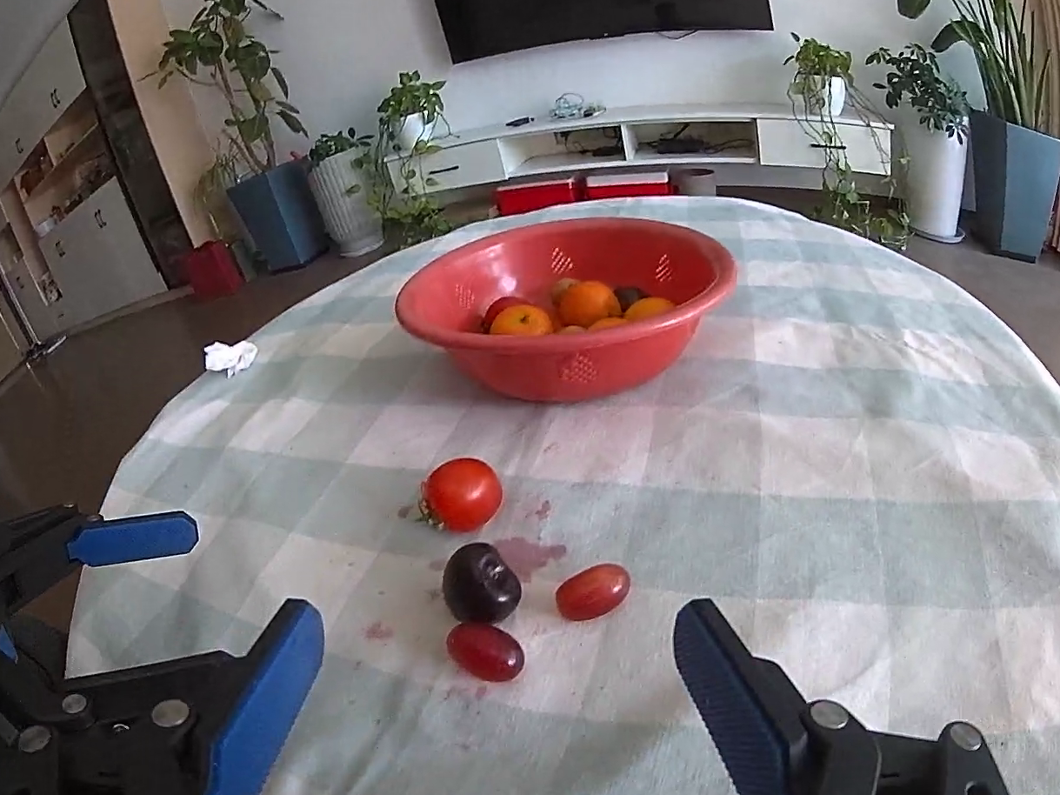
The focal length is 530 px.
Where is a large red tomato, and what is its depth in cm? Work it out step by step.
Position in the image: (461, 493)
Endpoints: (440, 525), (484, 462)
Size in pixels = √((484 - 440)² + (525 - 462)²) = 77 px
True size ≈ 3.2 cm
Distance = focal length × true size / size in pixels = 530 × 3.2 / 77 = 22.0 cm
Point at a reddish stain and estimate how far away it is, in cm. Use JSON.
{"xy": [534, 560], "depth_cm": 21.4}
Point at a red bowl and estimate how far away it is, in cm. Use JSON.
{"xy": [674, 262], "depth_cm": 31.9}
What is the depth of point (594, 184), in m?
1.95
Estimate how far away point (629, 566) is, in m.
0.20
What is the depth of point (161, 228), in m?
2.67
